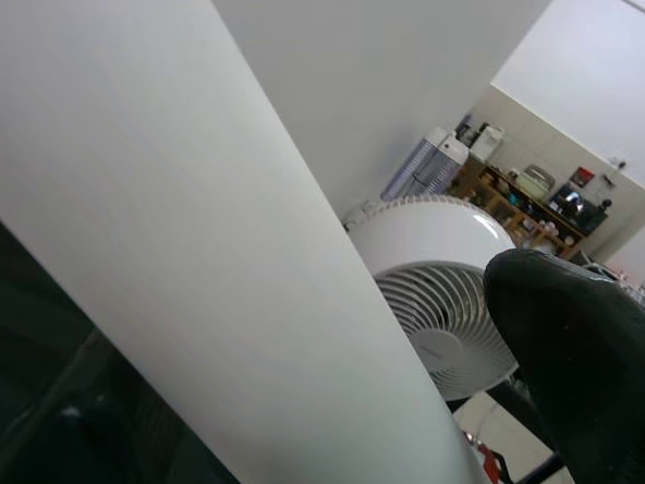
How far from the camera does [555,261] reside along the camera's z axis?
0.082m

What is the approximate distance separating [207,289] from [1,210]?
0.029m

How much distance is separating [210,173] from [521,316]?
0.202ft

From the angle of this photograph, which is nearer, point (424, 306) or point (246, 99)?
point (246, 99)

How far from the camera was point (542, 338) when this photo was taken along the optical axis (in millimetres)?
76

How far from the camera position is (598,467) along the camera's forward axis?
0.064 meters

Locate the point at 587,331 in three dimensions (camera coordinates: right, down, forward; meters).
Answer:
(0.040, 0.014, 0.066)

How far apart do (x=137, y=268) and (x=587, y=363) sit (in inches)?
2.61

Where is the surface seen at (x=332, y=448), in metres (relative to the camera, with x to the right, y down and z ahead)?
(0.001, 0.028, 0.060)

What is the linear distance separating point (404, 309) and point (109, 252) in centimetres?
51.0

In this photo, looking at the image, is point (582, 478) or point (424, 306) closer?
point (582, 478)

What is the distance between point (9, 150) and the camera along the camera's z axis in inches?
2.08

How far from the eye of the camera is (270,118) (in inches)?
2.43

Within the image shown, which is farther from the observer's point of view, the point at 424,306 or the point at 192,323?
the point at 424,306

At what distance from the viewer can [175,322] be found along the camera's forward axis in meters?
0.058

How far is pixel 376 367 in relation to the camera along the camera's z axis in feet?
0.202

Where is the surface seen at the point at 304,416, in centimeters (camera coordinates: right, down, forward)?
(-0.2, 2.3, 5.9)

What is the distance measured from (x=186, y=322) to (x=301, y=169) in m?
0.026

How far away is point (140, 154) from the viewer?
54mm

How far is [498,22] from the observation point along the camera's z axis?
886 mm
